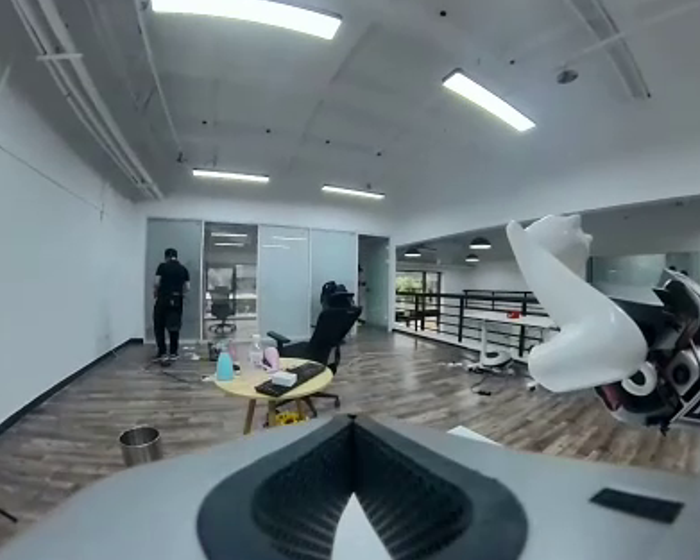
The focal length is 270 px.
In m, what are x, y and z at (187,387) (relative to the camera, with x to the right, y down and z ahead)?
(-1.793, 1.183, 2.597)

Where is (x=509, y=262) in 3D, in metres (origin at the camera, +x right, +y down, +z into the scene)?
(4.505, -0.512, 6.985)

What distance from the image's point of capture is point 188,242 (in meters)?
4.70

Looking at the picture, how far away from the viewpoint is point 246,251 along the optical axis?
514.1cm

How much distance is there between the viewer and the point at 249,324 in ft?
16.88

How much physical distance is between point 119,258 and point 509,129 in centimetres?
646.9

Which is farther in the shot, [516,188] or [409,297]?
[409,297]

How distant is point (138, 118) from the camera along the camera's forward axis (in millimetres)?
2903

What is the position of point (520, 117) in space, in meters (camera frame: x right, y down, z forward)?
(1.685, -1.624, 2.184)

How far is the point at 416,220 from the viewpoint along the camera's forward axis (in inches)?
223.88

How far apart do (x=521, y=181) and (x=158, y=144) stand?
19.551 ft

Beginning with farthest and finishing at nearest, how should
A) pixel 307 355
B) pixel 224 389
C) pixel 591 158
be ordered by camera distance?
1. pixel 591 158
2. pixel 307 355
3. pixel 224 389

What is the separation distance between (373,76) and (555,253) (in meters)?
3.62

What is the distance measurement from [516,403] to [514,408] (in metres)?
0.14

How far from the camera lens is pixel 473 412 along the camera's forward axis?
87.08 inches

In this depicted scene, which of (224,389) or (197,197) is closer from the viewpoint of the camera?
(224,389)

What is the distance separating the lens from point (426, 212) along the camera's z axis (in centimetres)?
536.9

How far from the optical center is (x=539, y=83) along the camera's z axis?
2411 mm

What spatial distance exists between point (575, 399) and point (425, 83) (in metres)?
4.01

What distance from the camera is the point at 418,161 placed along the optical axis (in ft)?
17.04

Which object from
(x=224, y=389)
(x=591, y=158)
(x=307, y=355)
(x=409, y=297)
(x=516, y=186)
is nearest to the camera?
(x=224, y=389)

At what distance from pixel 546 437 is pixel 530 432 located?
141mm

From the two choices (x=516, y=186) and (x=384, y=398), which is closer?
(x=384, y=398)
